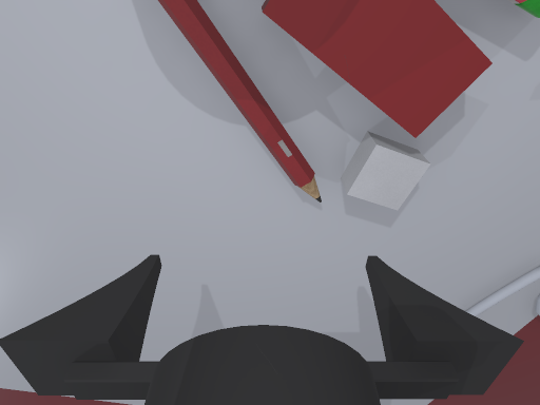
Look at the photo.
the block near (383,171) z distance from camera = 14 cm
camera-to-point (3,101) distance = 14 cm
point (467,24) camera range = 13 cm
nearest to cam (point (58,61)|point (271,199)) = Point (58,61)
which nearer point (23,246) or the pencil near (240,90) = The pencil near (240,90)
